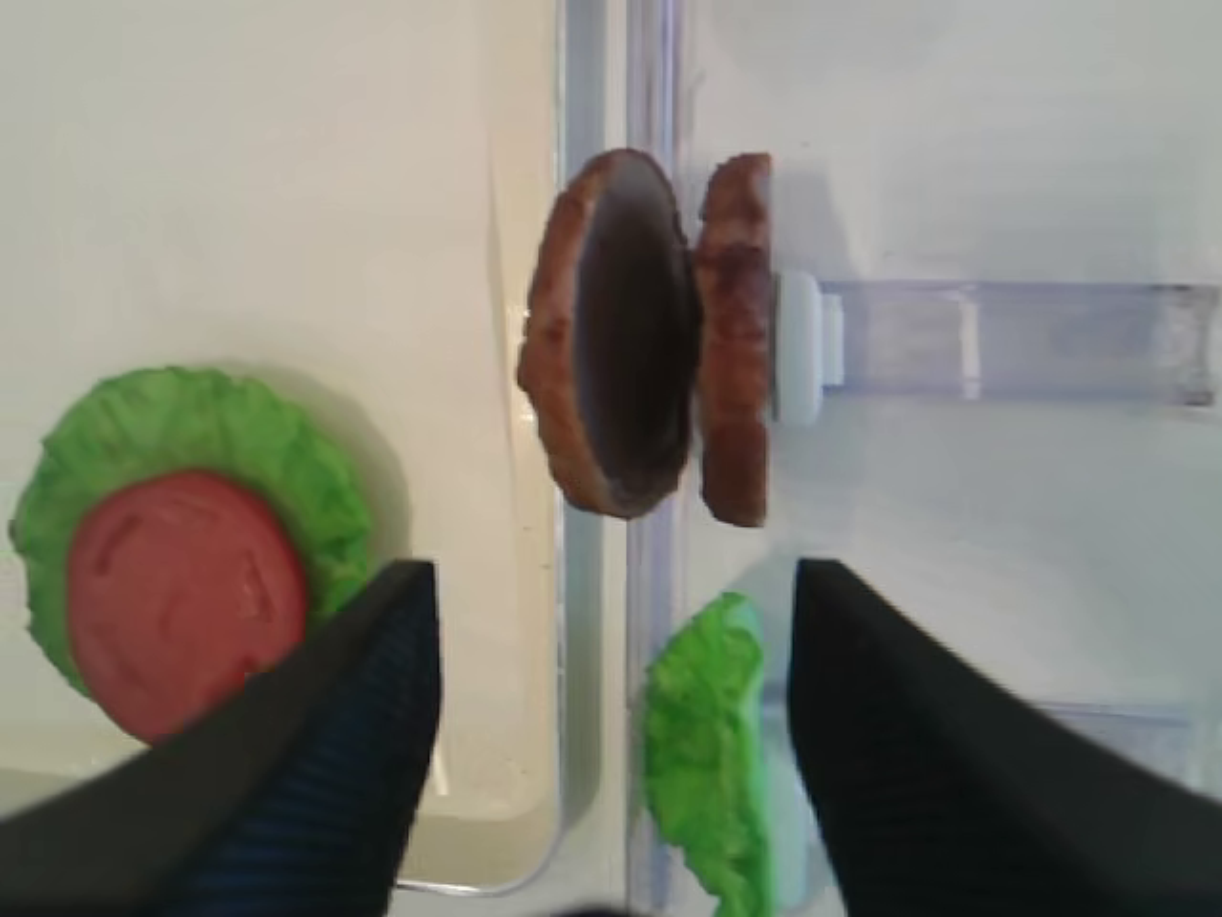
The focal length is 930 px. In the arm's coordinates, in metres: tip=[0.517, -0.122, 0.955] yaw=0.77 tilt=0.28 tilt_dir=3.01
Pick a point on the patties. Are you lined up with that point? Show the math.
Patties: at (640, 363)
Where the gripper would land: (701, 439)
Error right in the image: about -0.014 m
Error up in the image: about 0.023 m
Image right, in the arm's axes = (cos(yaw), sin(yaw)) = (cos(0.77), sin(0.77)) = (0.718, 0.696)
Image up, in the arm's axes = (-sin(yaw), cos(yaw)) = (-0.696, 0.718)
Move = error right * image right + error up * image up = -0.014 * (0.718, 0.696) + 0.023 * (-0.696, 0.718) = (-0.026, 0.007) m
Target = tip + move = (0.517, -0.122) + (-0.026, 0.007) = (0.491, -0.115) m
Distance to move = sqrt((-0.026)^2 + 0.007^2) = 0.027 m
Lined up (within 0.02 m)? 0.027 >= 0.02, so no
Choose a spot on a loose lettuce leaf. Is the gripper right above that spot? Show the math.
Loose lettuce leaf: at (707, 763)
Where the gripper would land: (701, 439)
Error right in the image: about 0.003 m
Error up in the image: about -0.102 m
Image right, in the arm's axes = (cos(yaw), sin(yaw)) = (cos(0.77), sin(0.77)) = (0.718, 0.696)
Image up, in the arm's axes = (-sin(yaw), cos(yaw)) = (-0.696, 0.718)
Move = error right * image right + error up * image up = 0.003 * (0.718, 0.696) + (-0.102) * (-0.696, 0.718) = (0.073, -0.071) m
Target = tip + move = (0.517, -0.122) + (0.073, -0.071) = (0.590, -0.193) m
Distance to move = sqrt(0.073^2 + (-0.071)^2) = 0.102 m
Lined up (within 0.02 m)? 0.102 >= 0.02, so no
